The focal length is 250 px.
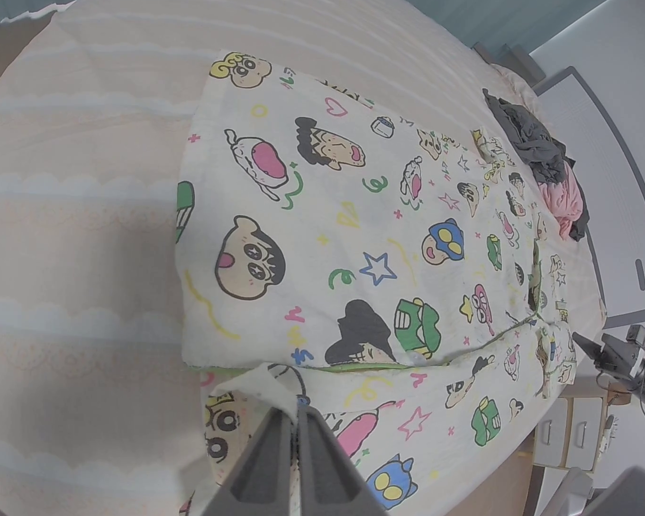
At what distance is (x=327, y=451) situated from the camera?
0.057 metres

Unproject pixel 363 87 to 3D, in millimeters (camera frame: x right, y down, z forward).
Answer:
(50, -193, 251)

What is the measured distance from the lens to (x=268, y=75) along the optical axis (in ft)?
0.577

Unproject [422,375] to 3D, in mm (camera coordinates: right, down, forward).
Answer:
(59, 65, 127)

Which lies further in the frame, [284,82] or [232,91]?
[284,82]

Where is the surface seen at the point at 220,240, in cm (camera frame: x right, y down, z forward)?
(-5.3, -1.0, 12.2)

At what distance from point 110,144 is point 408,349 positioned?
0.785 ft

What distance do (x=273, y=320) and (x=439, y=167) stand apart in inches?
9.61

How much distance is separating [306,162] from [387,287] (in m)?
0.105

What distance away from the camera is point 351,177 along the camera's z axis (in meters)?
0.187

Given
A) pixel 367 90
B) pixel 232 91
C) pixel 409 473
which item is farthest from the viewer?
pixel 367 90

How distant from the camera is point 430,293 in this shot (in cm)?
18.7

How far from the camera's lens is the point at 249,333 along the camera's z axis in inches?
4.06

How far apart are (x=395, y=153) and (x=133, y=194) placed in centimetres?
21.3

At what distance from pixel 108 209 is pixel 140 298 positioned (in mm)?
55

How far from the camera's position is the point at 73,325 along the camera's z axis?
80 millimetres

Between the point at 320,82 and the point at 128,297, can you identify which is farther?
the point at 320,82

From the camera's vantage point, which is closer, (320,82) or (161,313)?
(161,313)

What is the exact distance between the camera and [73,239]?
91mm

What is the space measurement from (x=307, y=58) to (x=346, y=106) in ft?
0.278

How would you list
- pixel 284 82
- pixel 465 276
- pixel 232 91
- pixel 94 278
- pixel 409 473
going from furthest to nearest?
pixel 465 276, pixel 284 82, pixel 232 91, pixel 409 473, pixel 94 278

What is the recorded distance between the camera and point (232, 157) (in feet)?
0.476

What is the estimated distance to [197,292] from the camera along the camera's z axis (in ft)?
0.352
